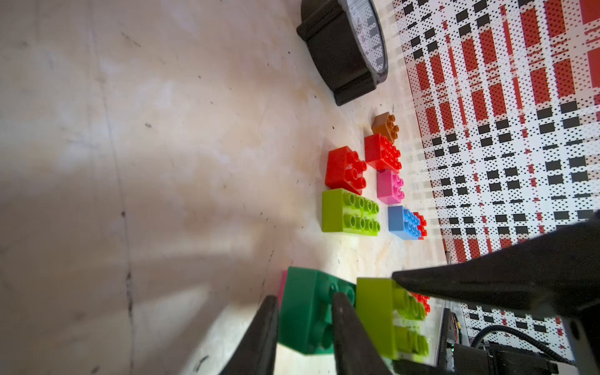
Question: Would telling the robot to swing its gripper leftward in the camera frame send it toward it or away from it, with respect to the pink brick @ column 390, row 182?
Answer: Away from it.

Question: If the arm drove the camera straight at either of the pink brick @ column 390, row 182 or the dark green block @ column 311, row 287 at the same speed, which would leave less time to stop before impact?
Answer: The dark green block.

